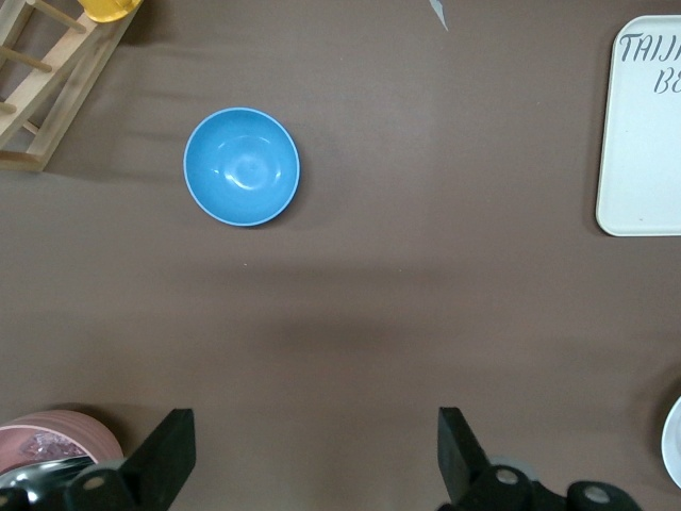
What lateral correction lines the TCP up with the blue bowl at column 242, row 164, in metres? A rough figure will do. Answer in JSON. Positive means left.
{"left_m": 0.12}
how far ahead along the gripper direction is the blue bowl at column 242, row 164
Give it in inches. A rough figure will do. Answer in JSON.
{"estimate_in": 14}
